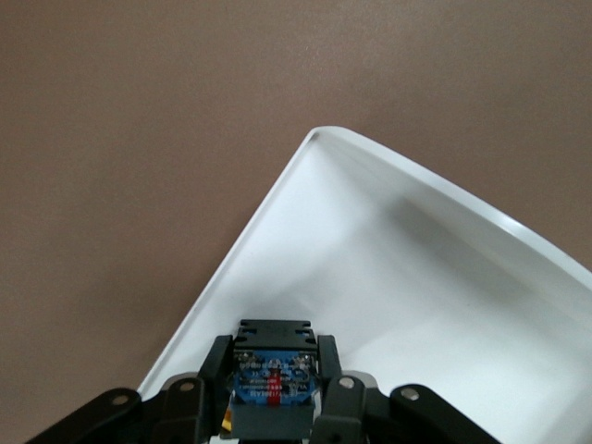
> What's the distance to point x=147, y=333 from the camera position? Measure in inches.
about 9.3 in
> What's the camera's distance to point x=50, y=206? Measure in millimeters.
about 219 mm
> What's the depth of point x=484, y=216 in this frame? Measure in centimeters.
about 12.2 cm
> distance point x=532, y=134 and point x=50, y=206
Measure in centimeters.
about 32.0 cm
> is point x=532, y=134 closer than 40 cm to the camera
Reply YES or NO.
YES
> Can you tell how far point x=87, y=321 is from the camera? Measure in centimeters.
about 23.2 cm
